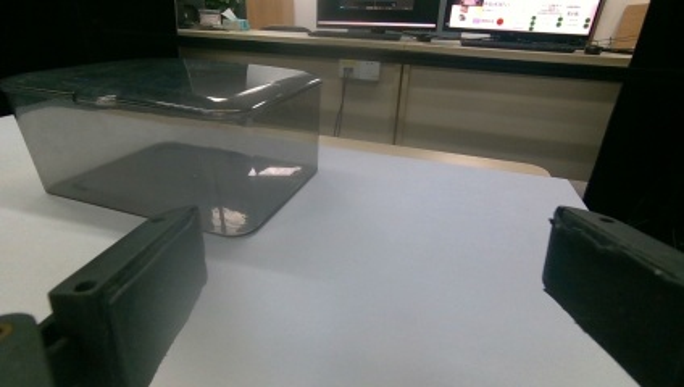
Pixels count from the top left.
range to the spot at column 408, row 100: 149.8 cm.
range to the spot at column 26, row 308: 20.3 cm.
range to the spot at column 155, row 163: 26.1 cm.
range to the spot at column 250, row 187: 26.0 cm.
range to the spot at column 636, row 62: 95.1 cm.
